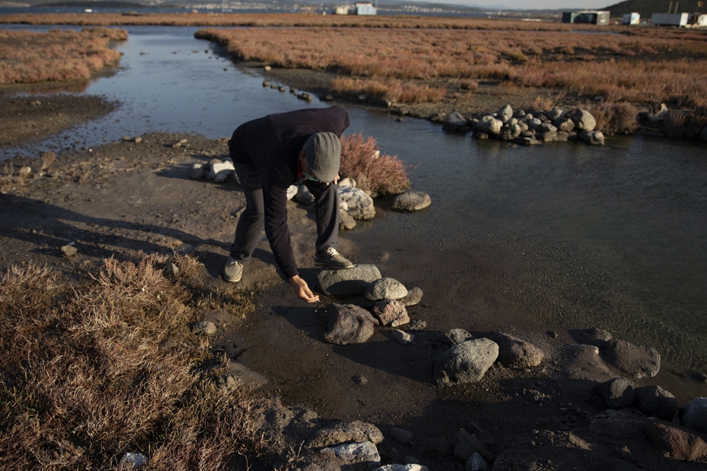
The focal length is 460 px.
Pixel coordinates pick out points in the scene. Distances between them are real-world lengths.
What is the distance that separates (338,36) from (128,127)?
107 feet

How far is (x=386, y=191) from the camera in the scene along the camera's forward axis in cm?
779

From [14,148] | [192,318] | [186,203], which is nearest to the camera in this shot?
[192,318]

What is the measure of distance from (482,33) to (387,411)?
5391cm

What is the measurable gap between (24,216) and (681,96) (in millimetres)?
17707

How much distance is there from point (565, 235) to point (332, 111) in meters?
4.14

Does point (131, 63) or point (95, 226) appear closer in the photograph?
point (95, 226)

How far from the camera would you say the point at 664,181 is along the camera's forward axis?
8911mm

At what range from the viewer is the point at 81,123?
12.1m

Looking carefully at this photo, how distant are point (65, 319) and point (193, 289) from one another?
1.11 m

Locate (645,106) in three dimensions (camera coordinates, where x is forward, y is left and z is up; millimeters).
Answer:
(14514, -9319, 4106)

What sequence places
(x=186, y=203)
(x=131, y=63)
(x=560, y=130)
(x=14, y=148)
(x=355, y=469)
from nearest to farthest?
(x=355, y=469) < (x=186, y=203) < (x=14, y=148) < (x=560, y=130) < (x=131, y=63)

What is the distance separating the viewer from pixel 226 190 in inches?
277

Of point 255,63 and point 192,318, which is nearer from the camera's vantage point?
point 192,318

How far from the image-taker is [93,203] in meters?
6.47

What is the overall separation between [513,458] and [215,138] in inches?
395

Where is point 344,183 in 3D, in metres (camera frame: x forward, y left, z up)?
(7.36, 0.15, 0.82)

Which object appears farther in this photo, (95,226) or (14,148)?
(14,148)

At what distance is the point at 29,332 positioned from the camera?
372cm

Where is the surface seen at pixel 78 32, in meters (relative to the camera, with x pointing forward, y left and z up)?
(42.28, 24.66, 18.27)

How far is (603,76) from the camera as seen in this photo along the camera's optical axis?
1808 centimetres

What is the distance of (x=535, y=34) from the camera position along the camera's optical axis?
1910 inches

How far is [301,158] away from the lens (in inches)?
136
